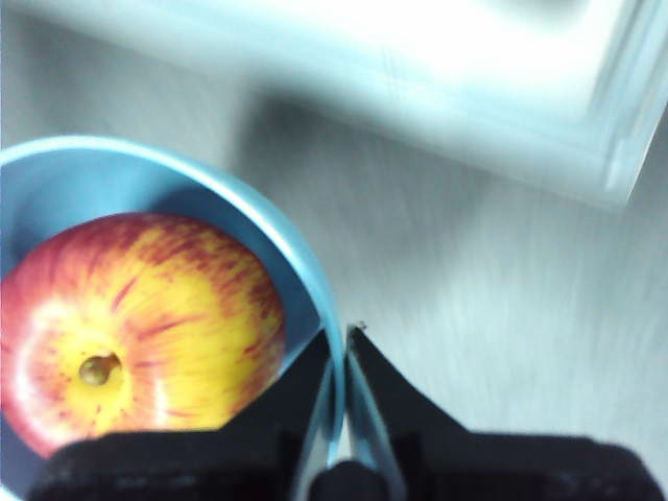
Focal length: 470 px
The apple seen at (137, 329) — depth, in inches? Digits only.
4.6
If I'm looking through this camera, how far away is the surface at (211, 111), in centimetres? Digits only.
22.3
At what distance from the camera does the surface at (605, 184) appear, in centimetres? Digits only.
19.3
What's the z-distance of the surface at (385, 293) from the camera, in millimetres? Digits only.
220
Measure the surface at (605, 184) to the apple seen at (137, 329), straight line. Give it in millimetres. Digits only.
181
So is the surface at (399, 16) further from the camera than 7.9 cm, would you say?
yes
